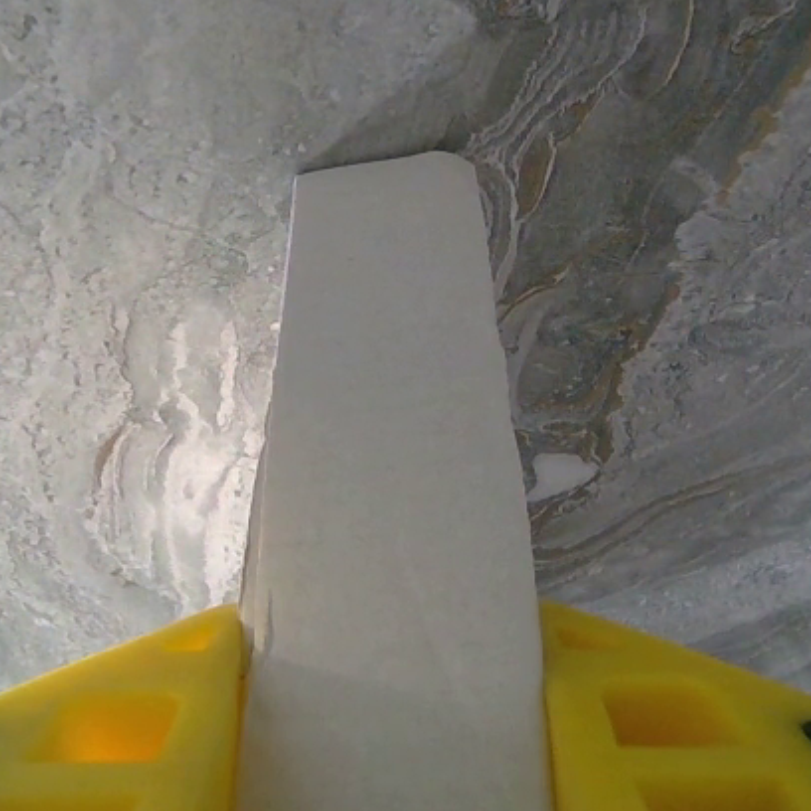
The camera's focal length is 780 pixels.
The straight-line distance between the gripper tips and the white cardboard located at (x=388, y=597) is 0.7 inches.
